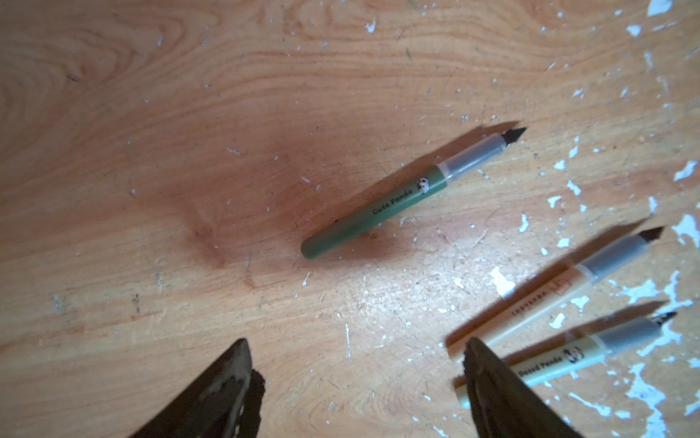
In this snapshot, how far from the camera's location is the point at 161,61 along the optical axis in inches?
4.81

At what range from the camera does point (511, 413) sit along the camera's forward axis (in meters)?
0.06

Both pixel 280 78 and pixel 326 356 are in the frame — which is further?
pixel 326 356

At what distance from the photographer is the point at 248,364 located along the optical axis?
3.81 inches

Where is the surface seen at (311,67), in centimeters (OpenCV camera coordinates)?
(-2.2, -6.6, 12.1)

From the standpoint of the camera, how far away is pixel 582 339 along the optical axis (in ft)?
0.45

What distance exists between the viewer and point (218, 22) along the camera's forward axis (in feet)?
0.39

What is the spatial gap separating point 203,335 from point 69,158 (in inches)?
4.59

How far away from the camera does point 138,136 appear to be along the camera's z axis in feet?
0.42

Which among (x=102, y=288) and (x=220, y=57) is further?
(x=102, y=288)

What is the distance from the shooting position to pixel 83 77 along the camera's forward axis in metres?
0.12

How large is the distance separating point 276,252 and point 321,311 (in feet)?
0.14

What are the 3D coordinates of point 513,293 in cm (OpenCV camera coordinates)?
(8.9, 4.4, 13.9)

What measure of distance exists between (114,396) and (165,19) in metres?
0.21

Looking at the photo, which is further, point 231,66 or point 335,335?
point 335,335

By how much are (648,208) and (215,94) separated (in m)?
0.23

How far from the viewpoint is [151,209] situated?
0.14 meters

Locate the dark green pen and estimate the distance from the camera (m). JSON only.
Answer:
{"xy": [397, 201], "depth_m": 0.121}
